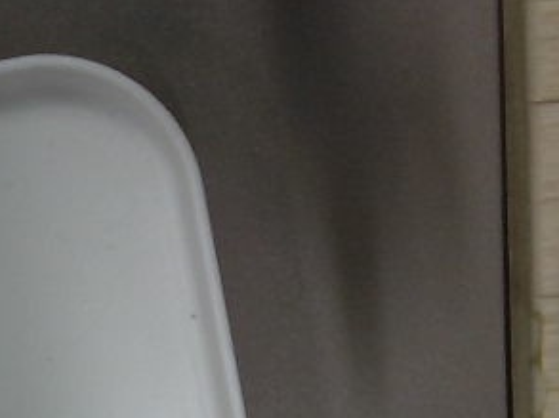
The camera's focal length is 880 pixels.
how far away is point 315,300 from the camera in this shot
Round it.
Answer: Roughly 0.22 meters
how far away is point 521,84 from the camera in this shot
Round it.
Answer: Roughly 0.21 meters
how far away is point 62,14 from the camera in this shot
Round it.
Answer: Roughly 0.21 meters
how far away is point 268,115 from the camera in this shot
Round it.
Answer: Roughly 0.22 meters
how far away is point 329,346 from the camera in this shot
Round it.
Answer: Roughly 0.22 meters
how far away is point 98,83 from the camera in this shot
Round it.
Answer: Roughly 0.21 meters
